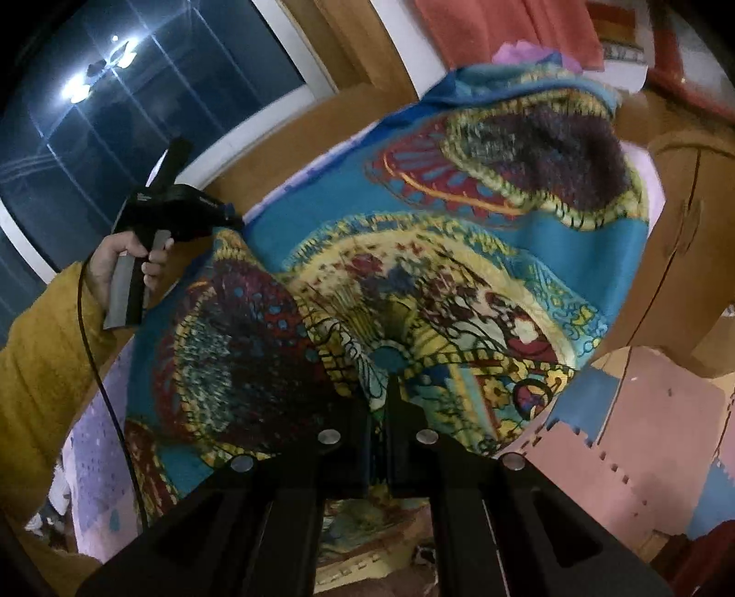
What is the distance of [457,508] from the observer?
0.167ft

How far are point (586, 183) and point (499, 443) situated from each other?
178 millimetres

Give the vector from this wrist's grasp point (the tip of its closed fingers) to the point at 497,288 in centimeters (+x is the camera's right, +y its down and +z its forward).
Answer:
(6.7, -4.9, 0.7)

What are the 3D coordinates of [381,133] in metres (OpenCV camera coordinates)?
(0.021, -0.244, 0.332)

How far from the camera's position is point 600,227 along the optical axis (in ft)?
0.388

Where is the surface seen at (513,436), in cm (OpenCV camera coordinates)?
(6.1, 5.2, 9.8)

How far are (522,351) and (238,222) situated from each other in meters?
0.324

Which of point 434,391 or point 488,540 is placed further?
point 434,391

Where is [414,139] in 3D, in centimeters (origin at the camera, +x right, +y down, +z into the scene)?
(5.4, -19.7, 27.7)

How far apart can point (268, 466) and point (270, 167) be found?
0.413 meters

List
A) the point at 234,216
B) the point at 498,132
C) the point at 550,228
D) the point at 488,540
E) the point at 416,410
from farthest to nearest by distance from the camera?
the point at 234,216, the point at 498,132, the point at 550,228, the point at 416,410, the point at 488,540

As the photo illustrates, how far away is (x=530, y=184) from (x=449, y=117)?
0.177 metres

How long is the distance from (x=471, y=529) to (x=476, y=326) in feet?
0.325

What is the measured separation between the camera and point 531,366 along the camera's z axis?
10.7cm

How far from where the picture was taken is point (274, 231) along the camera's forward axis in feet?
0.896

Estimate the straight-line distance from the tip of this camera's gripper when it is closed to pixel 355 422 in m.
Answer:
0.040

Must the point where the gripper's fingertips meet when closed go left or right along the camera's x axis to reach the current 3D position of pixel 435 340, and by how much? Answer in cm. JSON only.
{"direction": "right", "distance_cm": 3.3}

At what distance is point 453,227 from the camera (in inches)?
6.89

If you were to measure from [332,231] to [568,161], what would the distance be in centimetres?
20.4

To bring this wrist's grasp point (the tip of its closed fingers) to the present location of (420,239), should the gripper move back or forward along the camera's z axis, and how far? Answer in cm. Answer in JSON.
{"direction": "forward", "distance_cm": 5.2}

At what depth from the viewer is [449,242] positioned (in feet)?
0.554

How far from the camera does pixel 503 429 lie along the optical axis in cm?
10.0

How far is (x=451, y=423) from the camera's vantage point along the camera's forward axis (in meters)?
0.109

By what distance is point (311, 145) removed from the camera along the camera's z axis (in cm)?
37.6

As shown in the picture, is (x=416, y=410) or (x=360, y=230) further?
(x=360, y=230)

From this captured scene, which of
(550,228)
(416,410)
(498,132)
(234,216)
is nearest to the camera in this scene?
(416,410)

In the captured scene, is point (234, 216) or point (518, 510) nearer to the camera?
point (518, 510)
